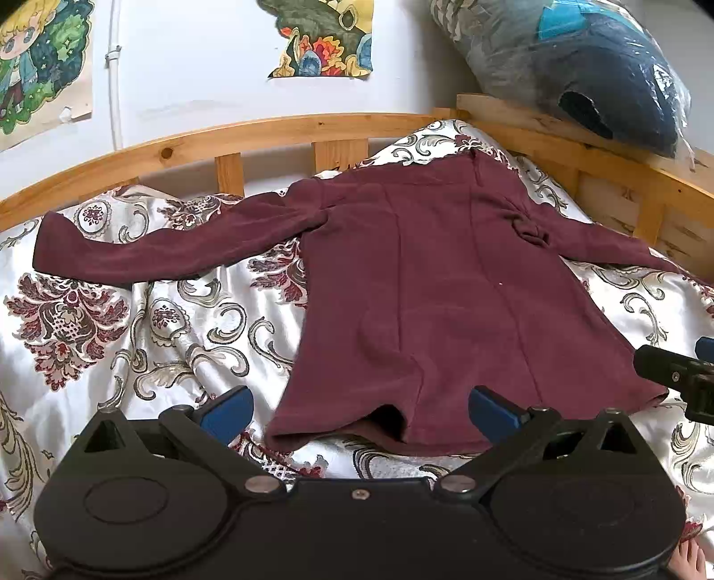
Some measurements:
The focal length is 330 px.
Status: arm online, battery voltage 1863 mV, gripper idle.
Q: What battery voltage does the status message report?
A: The status message reports a battery voltage of 1863 mV.
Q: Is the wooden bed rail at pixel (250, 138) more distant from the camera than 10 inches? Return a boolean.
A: true
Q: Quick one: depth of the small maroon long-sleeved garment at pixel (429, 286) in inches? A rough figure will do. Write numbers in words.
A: fifteen inches
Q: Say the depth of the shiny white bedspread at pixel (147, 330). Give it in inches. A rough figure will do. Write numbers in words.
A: twelve inches
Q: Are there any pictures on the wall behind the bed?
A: Yes, there are colourful pictures on the wall.
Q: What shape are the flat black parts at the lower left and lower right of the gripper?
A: They are rounded, almost like discs.
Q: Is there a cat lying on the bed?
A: No, there's no cat.
